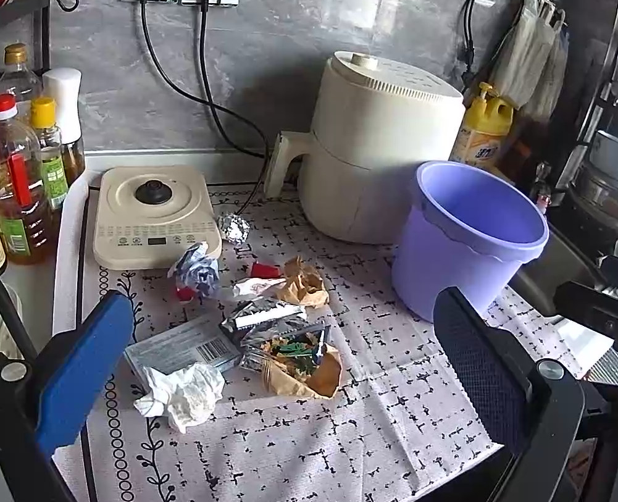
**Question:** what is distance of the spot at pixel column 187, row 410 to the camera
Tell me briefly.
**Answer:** The spot at pixel column 187, row 410 sits about 31.5 centimeters away.

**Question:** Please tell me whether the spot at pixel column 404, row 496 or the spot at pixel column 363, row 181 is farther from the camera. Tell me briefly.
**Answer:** The spot at pixel column 363, row 181, I'd say.

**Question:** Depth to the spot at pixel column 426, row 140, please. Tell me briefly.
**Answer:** That's 48.7 centimeters.

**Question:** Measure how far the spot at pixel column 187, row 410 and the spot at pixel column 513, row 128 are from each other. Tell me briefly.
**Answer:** approx 94.6 centimeters

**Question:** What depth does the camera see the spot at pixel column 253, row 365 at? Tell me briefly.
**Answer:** Its depth is about 37.7 centimeters.

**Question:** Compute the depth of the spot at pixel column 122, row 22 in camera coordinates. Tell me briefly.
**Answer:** It's 42.7 centimeters away.

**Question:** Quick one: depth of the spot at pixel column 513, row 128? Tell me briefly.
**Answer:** 84.7 centimeters.

